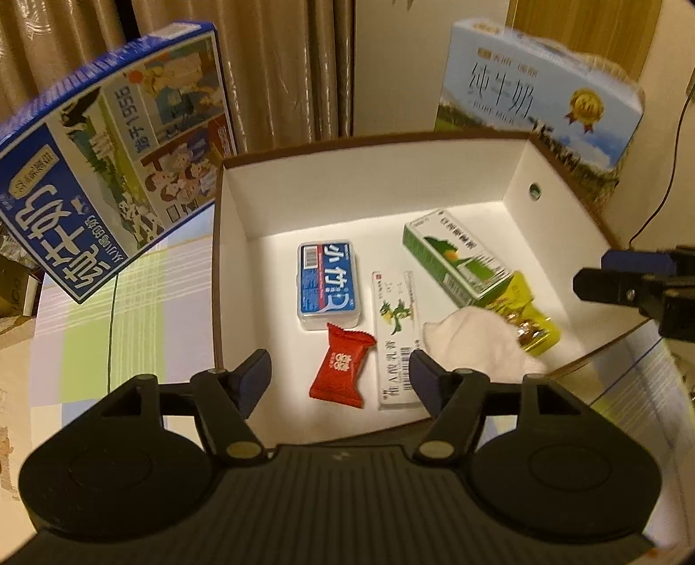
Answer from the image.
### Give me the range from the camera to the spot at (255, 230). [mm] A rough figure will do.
~358 mm

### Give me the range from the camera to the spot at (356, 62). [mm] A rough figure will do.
~1061 mm

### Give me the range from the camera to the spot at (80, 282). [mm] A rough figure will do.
~295 mm

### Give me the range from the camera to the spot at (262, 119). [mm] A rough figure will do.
~1274 mm

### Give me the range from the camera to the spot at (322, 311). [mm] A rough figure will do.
~287 mm

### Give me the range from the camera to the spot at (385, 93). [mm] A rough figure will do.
~941 mm

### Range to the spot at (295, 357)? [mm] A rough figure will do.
~297 mm

